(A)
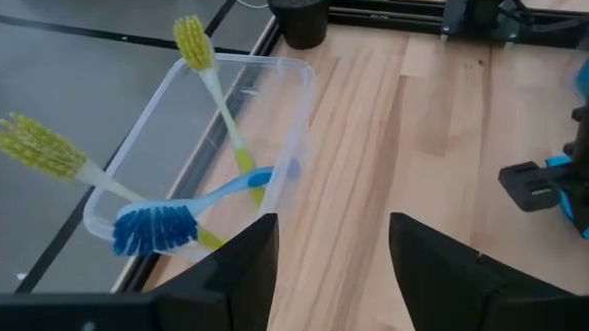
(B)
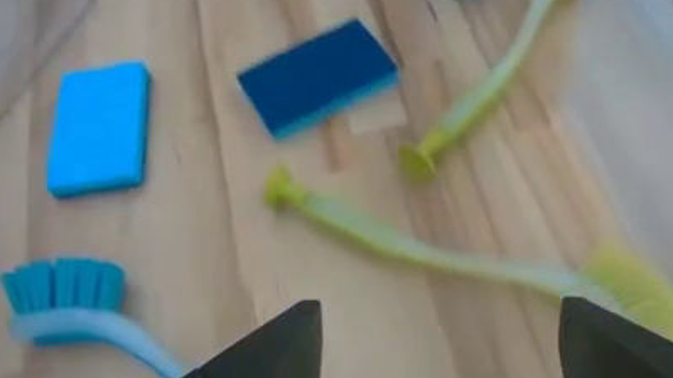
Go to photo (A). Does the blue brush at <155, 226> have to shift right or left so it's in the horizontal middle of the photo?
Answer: right
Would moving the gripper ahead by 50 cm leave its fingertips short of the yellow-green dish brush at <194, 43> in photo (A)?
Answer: no
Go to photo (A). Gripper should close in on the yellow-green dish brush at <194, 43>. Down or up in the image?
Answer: up
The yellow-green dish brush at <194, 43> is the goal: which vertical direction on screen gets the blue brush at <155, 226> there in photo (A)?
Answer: up
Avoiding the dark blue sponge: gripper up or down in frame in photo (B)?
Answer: down
